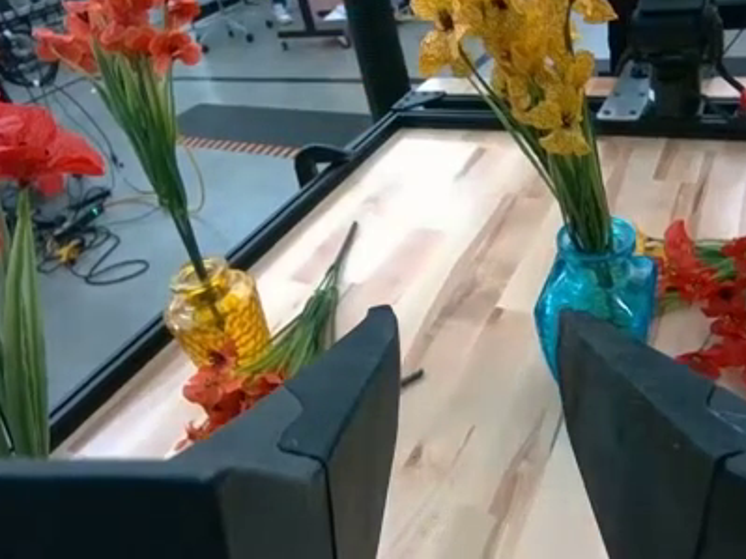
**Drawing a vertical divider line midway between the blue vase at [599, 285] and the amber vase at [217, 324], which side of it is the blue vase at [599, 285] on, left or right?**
right

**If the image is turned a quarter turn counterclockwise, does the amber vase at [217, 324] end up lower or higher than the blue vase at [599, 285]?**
lower

